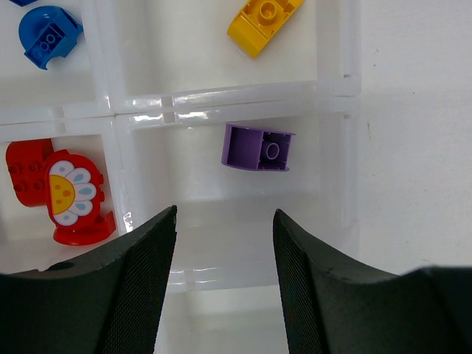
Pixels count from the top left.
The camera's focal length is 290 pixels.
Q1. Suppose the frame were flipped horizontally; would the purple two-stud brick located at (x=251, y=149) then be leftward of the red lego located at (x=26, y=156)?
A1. Yes

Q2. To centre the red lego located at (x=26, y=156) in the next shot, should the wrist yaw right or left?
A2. Left

